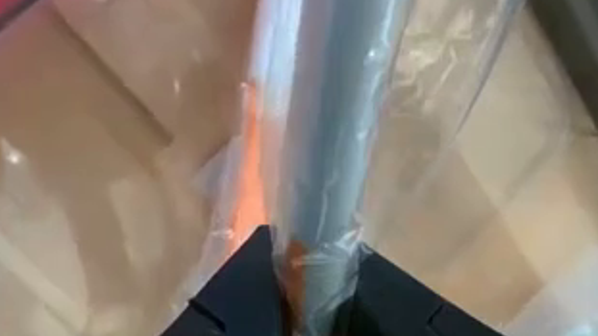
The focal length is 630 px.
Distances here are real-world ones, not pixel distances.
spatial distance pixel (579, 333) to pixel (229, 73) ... 179 millimeters
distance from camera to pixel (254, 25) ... 191 millimeters
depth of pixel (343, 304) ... 85 millimeters
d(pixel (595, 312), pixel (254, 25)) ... 184 millimeters
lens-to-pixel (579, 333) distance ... 263 millimeters
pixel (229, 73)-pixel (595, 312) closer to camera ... pixel (229, 73)
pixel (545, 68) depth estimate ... 233 millimeters
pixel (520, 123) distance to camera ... 234 millimeters
